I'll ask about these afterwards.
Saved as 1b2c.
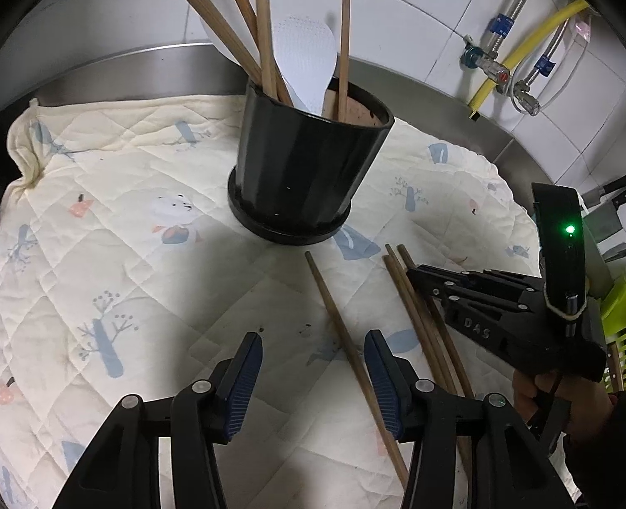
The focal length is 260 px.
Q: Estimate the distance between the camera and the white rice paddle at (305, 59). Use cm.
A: 15.9 centimeters
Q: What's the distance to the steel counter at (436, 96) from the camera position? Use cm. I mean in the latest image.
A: 30.3 centimeters
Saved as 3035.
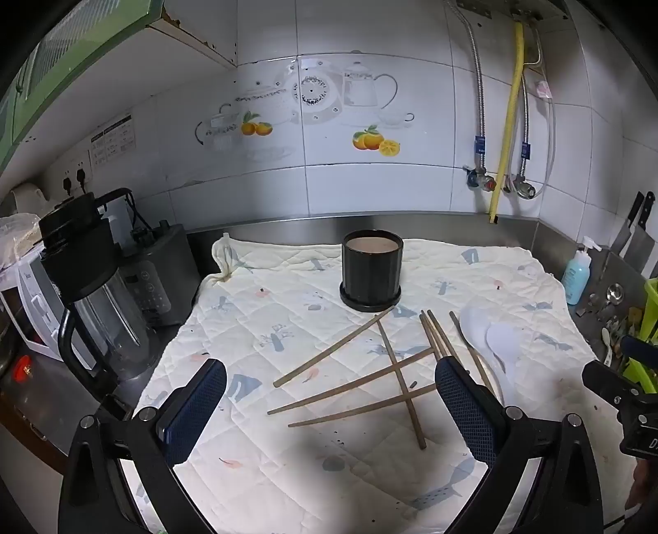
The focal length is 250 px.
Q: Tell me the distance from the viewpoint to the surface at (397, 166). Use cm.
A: 48.6 centimeters
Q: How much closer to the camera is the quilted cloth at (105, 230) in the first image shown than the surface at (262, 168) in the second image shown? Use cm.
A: 31.6 centimeters
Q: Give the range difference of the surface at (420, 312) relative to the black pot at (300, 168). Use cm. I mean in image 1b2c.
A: 5.5 centimeters
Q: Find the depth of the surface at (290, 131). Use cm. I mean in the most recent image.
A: 43.9 centimeters
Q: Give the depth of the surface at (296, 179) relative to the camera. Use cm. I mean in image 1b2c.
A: 15.8 centimeters
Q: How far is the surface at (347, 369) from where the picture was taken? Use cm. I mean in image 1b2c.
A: 16.4 centimeters
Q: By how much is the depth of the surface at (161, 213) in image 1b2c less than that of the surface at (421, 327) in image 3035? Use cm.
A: 20.2 centimeters
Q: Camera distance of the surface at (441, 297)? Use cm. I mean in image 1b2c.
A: 18.1 centimeters
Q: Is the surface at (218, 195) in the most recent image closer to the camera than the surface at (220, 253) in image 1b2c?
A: no
